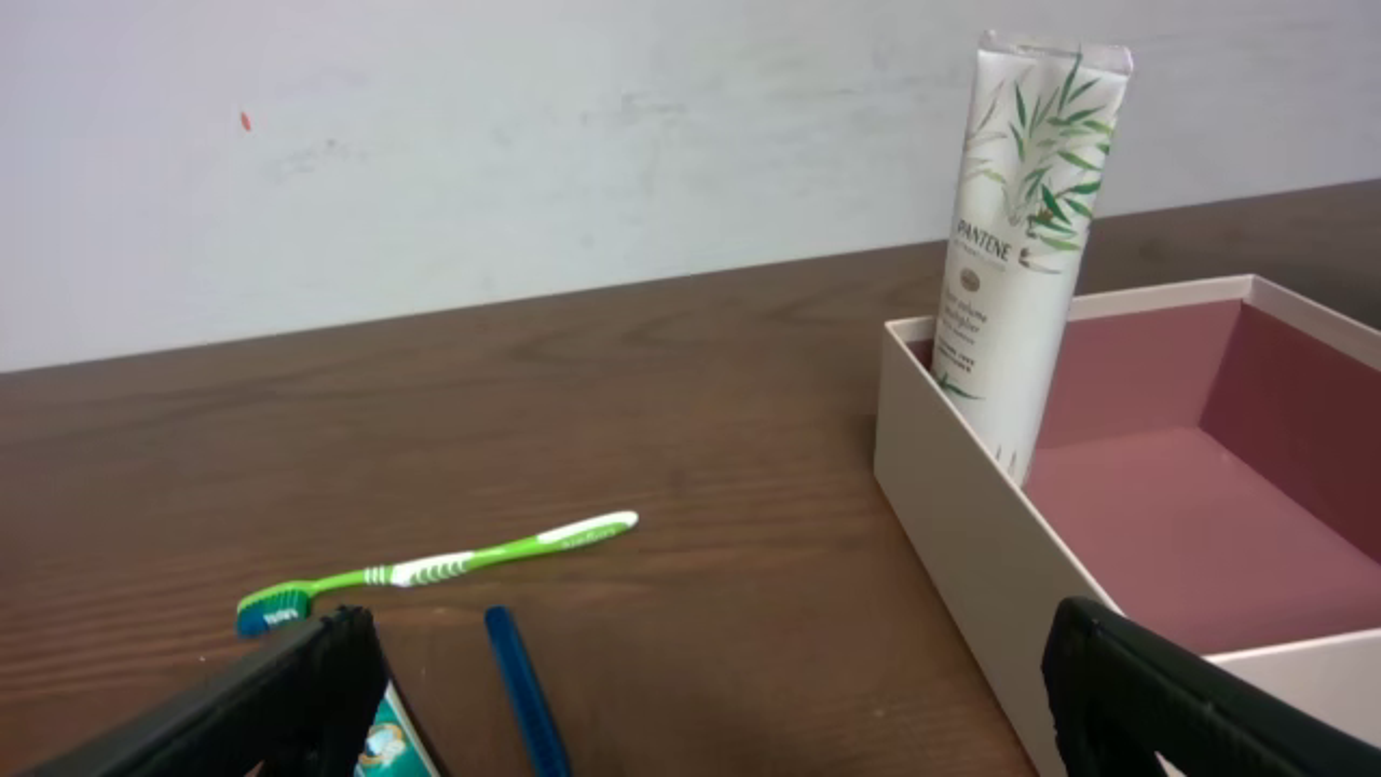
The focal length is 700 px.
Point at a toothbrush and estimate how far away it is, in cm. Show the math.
Location: (275, 605)
Edge pixels: (237, 617), (622, 512)
Size in the image = sqrt((622 - 237)^2 + (617 - 512)^2) = 399 px
Physical size: about 17.9 cm
Distance from the camera = focal length * physical size / size in the image = 700 * 17.9 / 399 = 31.4 cm
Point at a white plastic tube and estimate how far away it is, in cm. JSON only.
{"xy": [1047, 85], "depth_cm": 22.8}
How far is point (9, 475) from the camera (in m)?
0.434
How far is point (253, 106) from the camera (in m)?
0.498
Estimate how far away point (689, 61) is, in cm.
53.2
